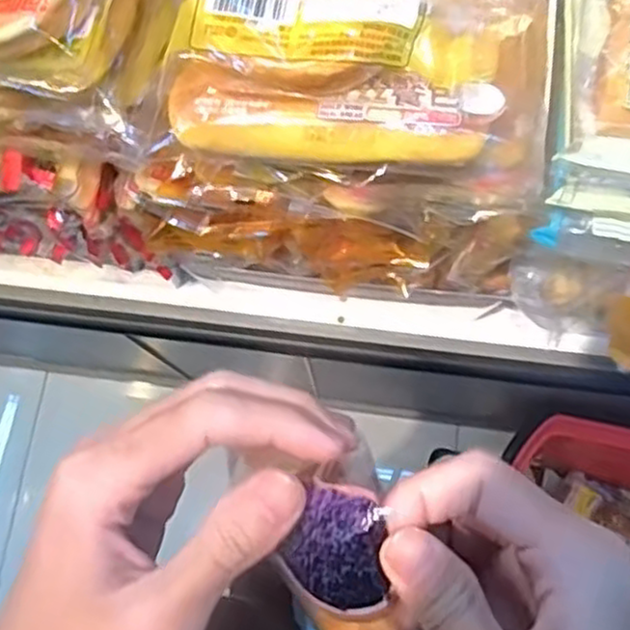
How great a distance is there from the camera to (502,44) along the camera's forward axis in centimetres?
35.0

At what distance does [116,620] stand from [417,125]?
0.225 meters

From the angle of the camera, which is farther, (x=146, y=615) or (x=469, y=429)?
(x=469, y=429)

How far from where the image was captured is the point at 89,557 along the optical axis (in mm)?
233

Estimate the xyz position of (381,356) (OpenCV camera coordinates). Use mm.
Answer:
(70, 42, 770)

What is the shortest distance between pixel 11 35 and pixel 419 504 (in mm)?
261

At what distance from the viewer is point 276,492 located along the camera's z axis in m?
0.241

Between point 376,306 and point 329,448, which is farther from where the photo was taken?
point 376,306

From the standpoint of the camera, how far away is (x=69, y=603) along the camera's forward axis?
0.235 meters

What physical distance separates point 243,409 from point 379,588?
0.245 feet

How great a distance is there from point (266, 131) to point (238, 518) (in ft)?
0.582

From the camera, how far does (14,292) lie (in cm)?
76.1

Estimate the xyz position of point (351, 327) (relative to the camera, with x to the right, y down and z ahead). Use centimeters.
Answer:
(3.7, 1.2, 73.6)

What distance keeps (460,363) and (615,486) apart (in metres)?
0.629

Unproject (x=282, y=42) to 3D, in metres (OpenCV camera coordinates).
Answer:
(-0.014, -0.117, 0.304)

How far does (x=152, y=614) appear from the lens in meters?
0.229

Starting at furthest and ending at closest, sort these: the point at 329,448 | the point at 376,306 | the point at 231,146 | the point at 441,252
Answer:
the point at 376,306, the point at 441,252, the point at 231,146, the point at 329,448

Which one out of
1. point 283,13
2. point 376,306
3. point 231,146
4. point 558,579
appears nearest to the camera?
point 558,579

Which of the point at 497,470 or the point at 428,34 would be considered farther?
the point at 428,34

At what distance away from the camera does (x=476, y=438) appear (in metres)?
1.352

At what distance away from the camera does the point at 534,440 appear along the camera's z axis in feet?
3.331

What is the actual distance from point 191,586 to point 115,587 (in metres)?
0.025

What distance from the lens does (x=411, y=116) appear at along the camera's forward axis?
0.318m
